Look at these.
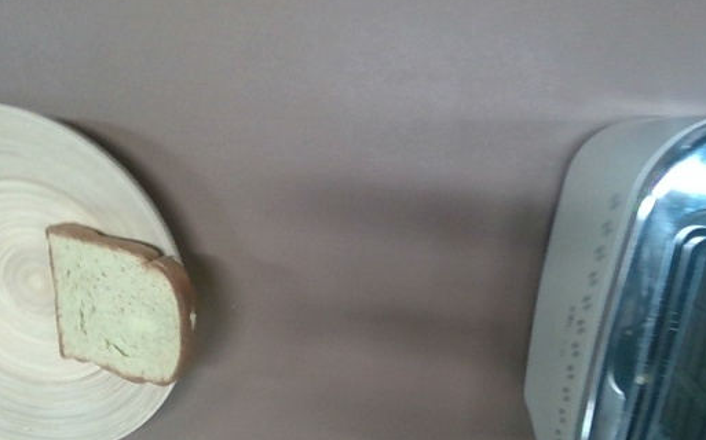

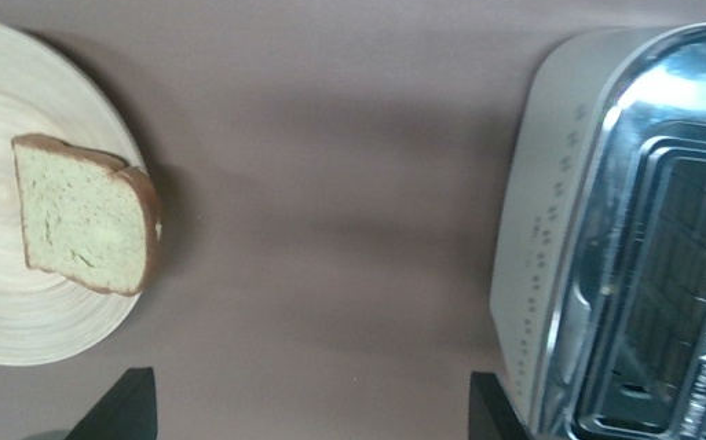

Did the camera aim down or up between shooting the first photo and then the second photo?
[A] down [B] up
A

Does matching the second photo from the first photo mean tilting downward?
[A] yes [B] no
A

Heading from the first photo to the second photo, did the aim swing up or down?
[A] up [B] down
B

